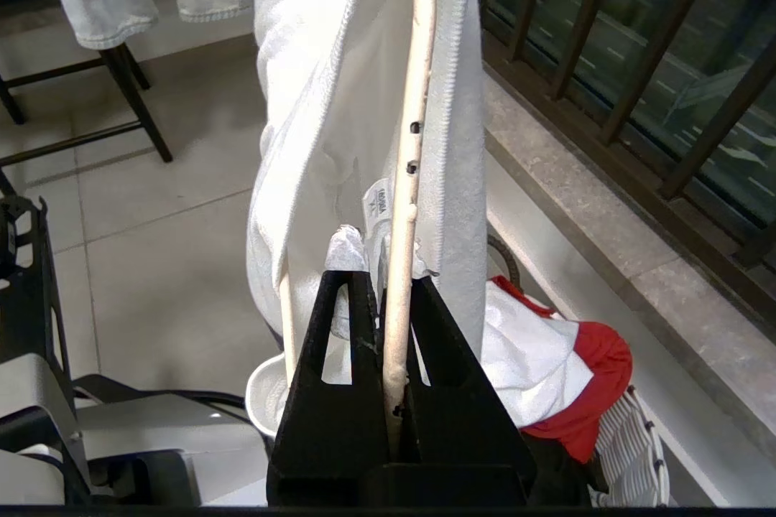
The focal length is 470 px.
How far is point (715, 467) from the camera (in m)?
0.654
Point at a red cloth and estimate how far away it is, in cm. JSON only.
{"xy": [601, 347], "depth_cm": 48.6}
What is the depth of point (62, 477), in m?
0.371
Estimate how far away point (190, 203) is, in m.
1.205
